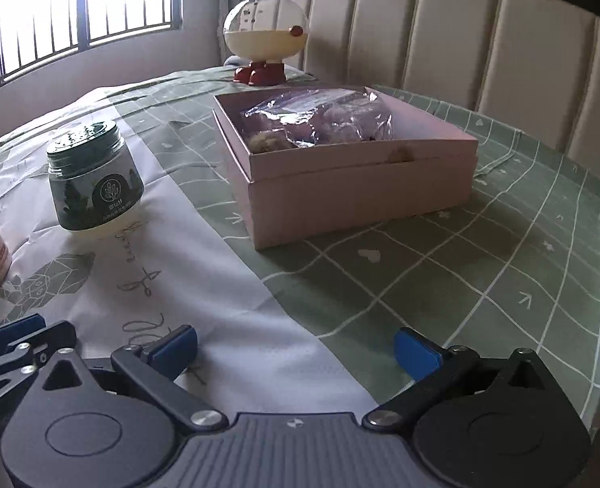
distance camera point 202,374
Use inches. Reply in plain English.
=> Looking through the camera, point 202,374 is about 5.1 in away.
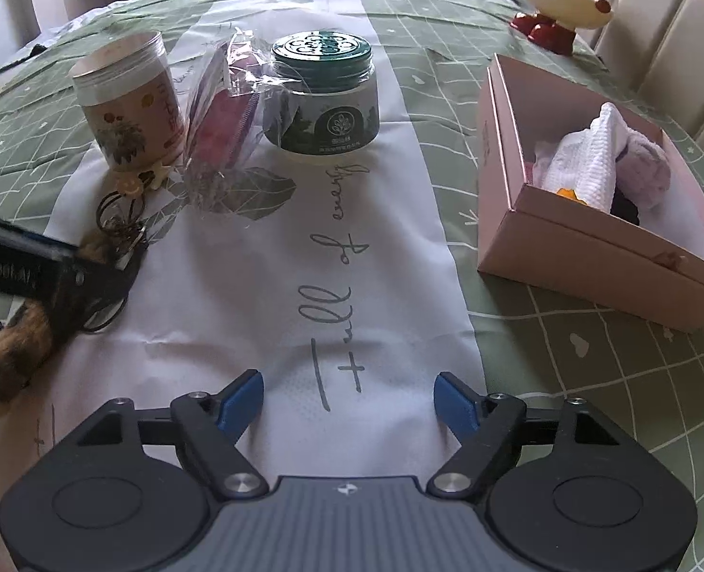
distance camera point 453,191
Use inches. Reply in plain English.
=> Looking through the camera, point 453,191 is about 9.0 in away.
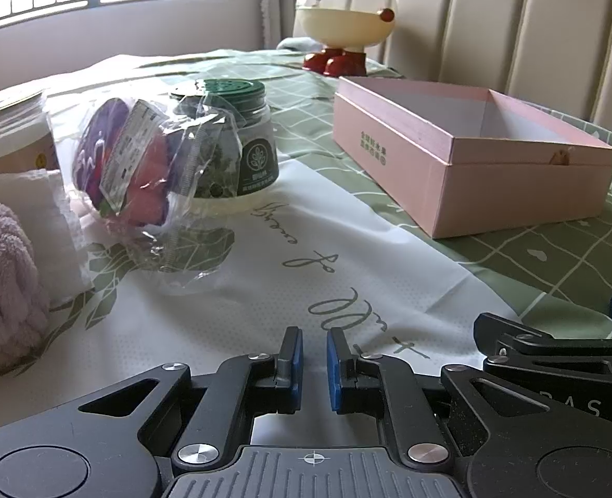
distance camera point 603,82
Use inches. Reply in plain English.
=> Looking through the camera, point 603,82 is about 17.8 in away.
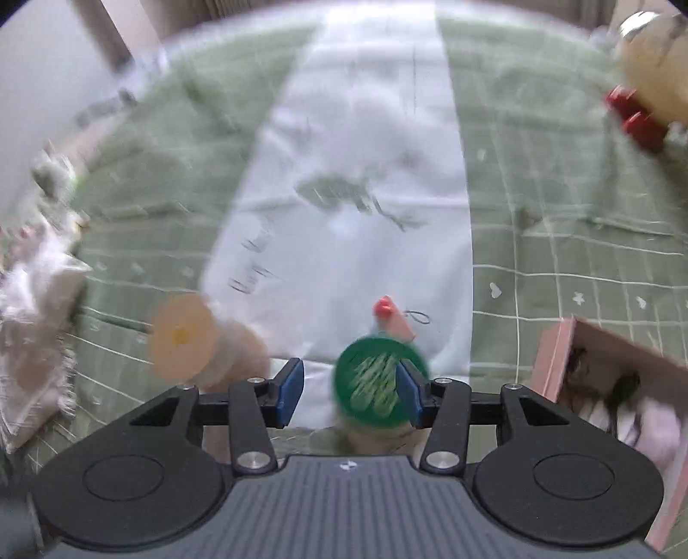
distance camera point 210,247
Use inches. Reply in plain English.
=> Looking through the camera, point 210,247 is about 14.5 in away.
